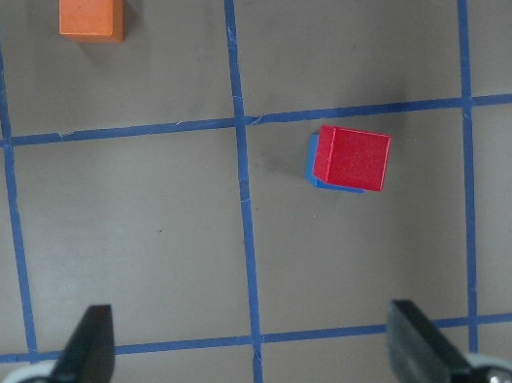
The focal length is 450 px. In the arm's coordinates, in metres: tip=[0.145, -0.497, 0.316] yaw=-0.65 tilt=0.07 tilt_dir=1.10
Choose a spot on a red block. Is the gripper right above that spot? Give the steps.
Red block: at (353, 159)
Going straight down, the gripper lands at: (230, 196)
Gap right in the picture ≈ 0.103 m
Gap up in the picture ≈ 0.043 m
Picture right, in the arm's axes = (cos(yaw), sin(yaw)) = (cos(-0.65), sin(-0.65)) = (0.796, -0.605)
Picture up, in the arm's axes = (-sin(yaw), cos(yaw)) = (0.605, 0.796)
Move = gap right × picture right + gap up × picture up = 0.103 × (0.796, -0.605) + 0.043 × (0.605, 0.796) = (0.108, -0.028) m
New position = tip + move = (0.145, -0.497) + (0.108, -0.028) = (0.253, -0.525) m
Distance to move = √(0.108² + (-0.028)²) = 0.112 m
Lined up (within 0.02 m)? 0.112 ≥ 0.02, so no
